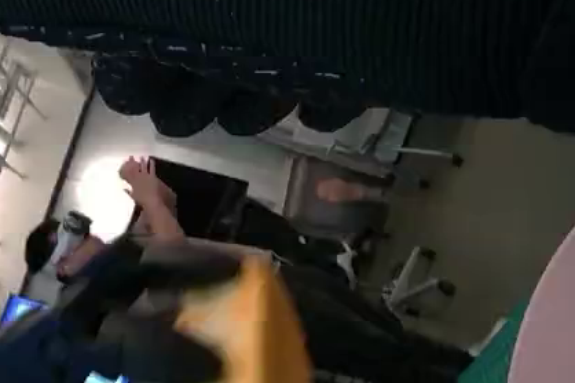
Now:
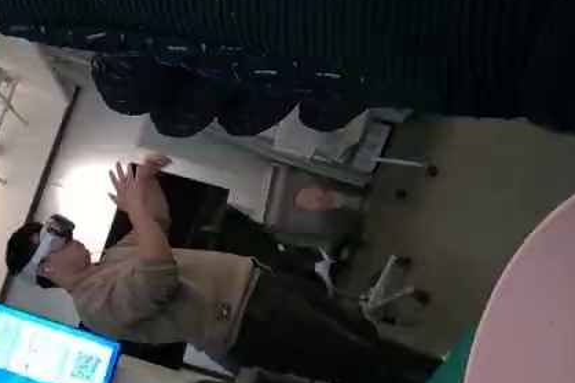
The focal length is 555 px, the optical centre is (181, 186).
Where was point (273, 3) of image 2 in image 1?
on the gripper
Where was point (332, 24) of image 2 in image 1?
on the gripper
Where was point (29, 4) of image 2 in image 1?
on the gripper
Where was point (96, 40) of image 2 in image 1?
on the gripper
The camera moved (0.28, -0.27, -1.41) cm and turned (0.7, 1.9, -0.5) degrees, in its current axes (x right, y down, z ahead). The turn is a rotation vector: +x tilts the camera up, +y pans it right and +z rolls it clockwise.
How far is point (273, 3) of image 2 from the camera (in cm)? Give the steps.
Same point in image 1: it moves with the camera, so can't triangulate
Depth by eye ≈ 7.4 cm
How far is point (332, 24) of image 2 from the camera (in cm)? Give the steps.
Same point in image 1: it moves with the camera, so can't triangulate
Depth by eye ≈ 7.2 cm
